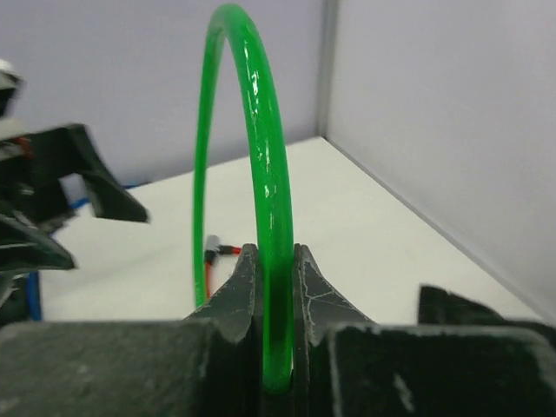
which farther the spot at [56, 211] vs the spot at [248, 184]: the spot at [248, 184]
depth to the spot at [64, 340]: 34 millimetres
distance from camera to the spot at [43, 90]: 694 millimetres
